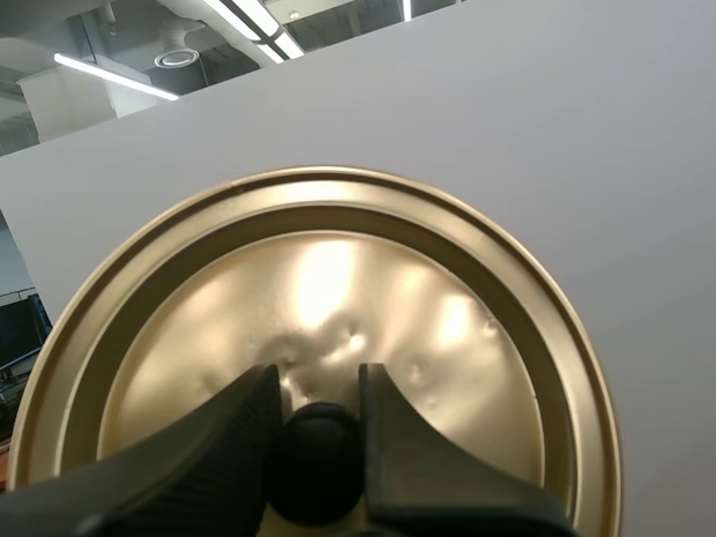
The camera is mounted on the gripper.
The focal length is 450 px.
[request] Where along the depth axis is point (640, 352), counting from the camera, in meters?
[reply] That's 0.472 m.
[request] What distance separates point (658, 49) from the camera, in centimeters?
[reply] About 41.8 cm.
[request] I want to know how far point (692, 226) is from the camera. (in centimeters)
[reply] I'd say 44.1 cm.
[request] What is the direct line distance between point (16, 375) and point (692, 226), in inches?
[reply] Approximately 132.7 in.
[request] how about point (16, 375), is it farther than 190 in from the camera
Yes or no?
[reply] No
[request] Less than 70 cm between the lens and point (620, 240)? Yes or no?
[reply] Yes
